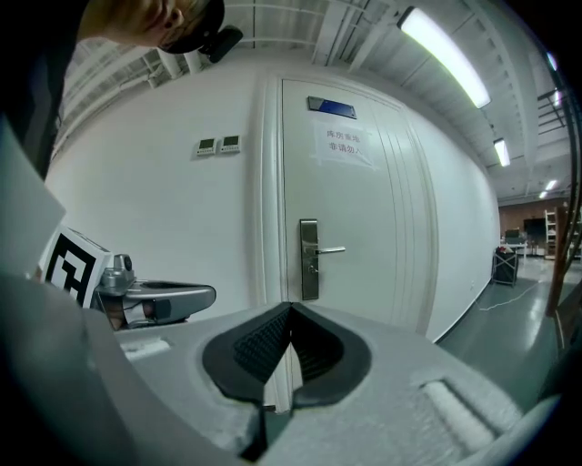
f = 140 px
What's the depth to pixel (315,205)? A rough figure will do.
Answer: 54 cm
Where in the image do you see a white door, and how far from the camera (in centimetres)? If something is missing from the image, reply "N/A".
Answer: (364,238), 56 cm
